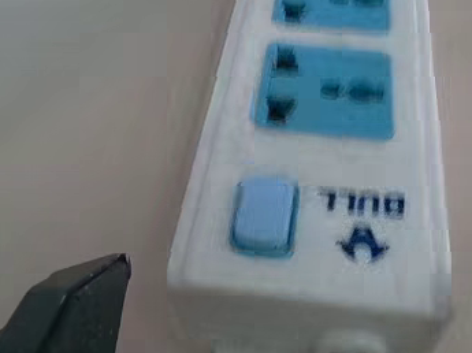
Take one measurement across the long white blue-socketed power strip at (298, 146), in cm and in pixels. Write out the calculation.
True span ≈ 5.3 cm
Opposite edges: (199, 146), (439, 146)
Apparent span = 439 − 199 = 240 px
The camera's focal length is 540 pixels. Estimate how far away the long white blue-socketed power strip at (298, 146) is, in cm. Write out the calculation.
Depth = focal length × true span / apparent span = 540 × 5.3 / 240 = 11.9 cm
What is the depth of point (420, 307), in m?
0.103
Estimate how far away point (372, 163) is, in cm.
11.2
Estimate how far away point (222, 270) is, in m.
0.102
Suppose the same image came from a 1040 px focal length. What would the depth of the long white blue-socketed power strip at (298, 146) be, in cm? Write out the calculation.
Depth = focal length × true span / apparent span = 1040 × 5.3 / 240 = 23.0 cm
